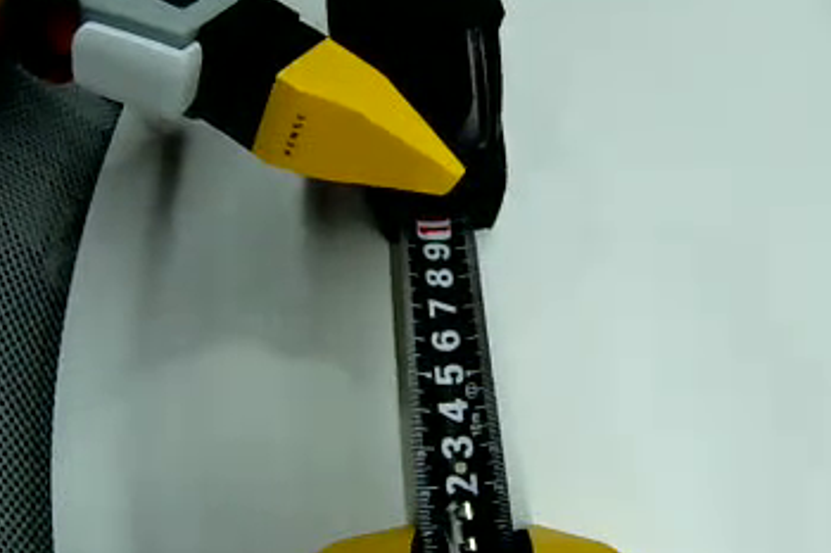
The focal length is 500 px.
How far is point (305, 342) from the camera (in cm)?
15.1
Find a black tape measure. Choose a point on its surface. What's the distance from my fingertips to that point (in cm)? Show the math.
Where the fingertips would meet: at (486, 507), depth ≈ 12.5 cm
Black tape measure: at (461, 511), depth ≈ 10.7 cm
Forward = object depth - fingertip depth = 10.7 - 12.5 = -1.8 cm
Right of the fingertips ≈ -0.6 cm
Down from the fingertips ≈ -0.8 cm
Distance = √(forward² + right² + down²) = √((-1.8)² + (-0.6)² + (-0.8)²) = 2.1 cm
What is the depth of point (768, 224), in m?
0.166
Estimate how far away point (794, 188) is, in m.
0.173
